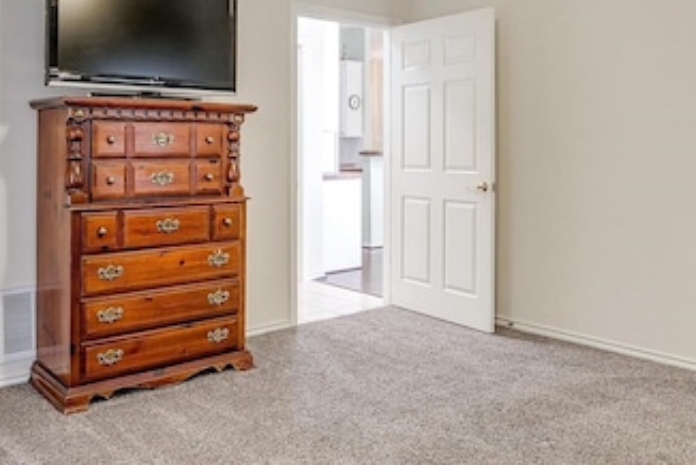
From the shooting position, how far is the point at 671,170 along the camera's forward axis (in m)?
3.72

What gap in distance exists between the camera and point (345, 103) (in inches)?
307

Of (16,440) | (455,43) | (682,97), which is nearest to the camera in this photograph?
(16,440)

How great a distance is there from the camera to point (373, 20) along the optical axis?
15.1 ft

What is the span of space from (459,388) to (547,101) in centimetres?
193

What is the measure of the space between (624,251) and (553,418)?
1.35 meters

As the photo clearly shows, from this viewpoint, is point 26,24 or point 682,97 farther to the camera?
point 682,97

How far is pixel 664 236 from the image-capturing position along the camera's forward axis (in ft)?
12.4

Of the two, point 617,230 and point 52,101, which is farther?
point 617,230

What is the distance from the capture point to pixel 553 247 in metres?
4.27

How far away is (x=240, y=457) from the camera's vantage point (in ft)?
8.36

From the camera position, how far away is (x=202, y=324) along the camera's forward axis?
3306mm

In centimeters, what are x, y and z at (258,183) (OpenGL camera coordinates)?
(-58, 32, -405)

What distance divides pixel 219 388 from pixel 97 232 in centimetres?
98

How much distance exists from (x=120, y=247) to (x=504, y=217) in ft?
8.60

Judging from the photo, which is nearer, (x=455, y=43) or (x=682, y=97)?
(x=682, y=97)

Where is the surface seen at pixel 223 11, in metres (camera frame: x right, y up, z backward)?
(-0.69, 1.23, -3.41)

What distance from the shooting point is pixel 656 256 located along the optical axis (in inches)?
151

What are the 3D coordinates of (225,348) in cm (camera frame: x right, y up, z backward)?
(-66, -60, -343)

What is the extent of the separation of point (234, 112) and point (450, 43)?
1.77 m

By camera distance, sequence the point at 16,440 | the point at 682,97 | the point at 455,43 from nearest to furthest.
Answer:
the point at 16,440, the point at 682,97, the point at 455,43

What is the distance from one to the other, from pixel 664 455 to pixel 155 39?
2900 mm

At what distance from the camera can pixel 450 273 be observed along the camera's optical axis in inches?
178
